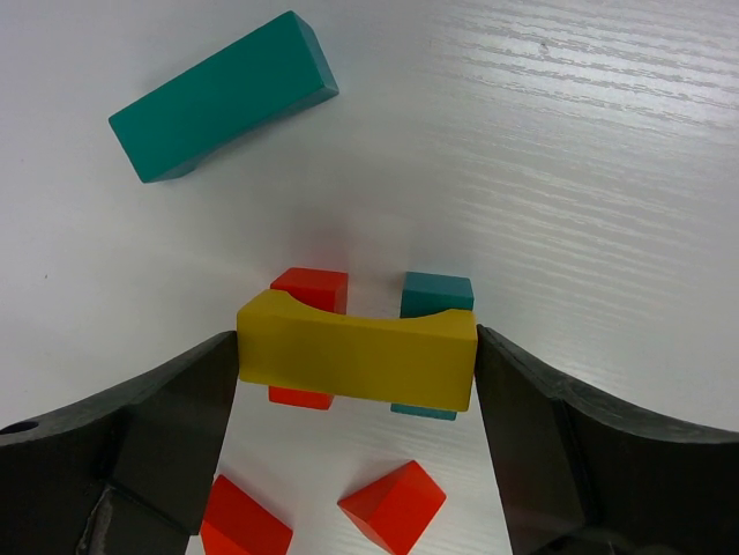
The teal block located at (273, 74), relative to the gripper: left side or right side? To grasp the teal block located at (273, 74), the jaws have to slide left.
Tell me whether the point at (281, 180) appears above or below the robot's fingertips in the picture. In the picture, the point at (281, 180) is above the robot's fingertips.
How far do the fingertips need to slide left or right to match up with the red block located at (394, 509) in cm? Measured sideways from the fingers, the position of the red block located at (394, 509) is 1.5cm right.
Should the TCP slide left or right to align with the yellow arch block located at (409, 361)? The yellow arch block located at (409, 361) is positioned to the gripper's right.
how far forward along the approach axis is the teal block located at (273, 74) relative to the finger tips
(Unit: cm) In the pointing direction, the distance still to close between the jaws and the teal block located at (273, 74) is 6.3cm.
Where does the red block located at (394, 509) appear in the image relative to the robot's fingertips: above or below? In the image, the red block located at (394, 509) is below the robot's fingertips.
